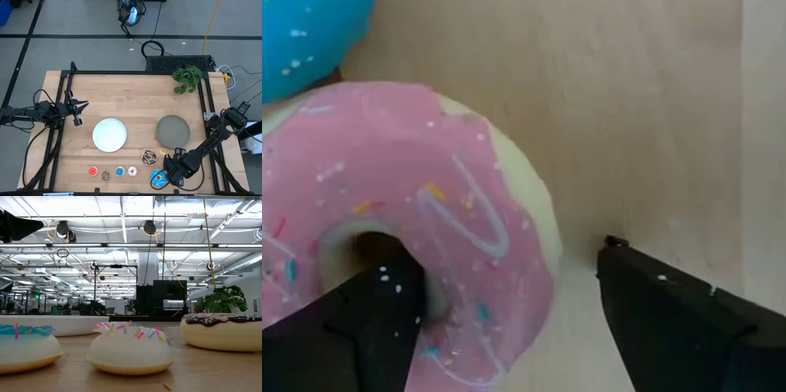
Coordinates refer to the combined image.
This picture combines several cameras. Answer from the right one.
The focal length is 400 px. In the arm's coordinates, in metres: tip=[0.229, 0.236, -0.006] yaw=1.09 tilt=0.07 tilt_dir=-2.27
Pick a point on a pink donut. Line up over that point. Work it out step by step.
Pink donut: pixel (446, 209)
Where the gripper would land: (511, 253)
Gap right in the image ~ -0.014 m
Gap up in the image ~ 0.023 m
Image right, in the arm's axes = (cos(yaw), sin(yaw)) = (cos(1.09), sin(1.09)) = (0.462, 0.887)
Image up, in the arm's axes = (-sin(yaw), cos(yaw)) = (-0.887, 0.462)
Move = gap right * image right + gap up * image up = -0.014 * (0.462, 0.887) + 0.023 * (-0.887, 0.462) = (-0.027, -0.002) m
Goal = tip + move = (0.229, 0.236) + (-0.027, -0.002) = (0.202, 0.234) m
Distance to move = sqrt((-0.027)**2 + (-0.002)**2) = 0.027 m
Lined up before moving (within 0.02 m)? 0.027 >= 0.02, so no
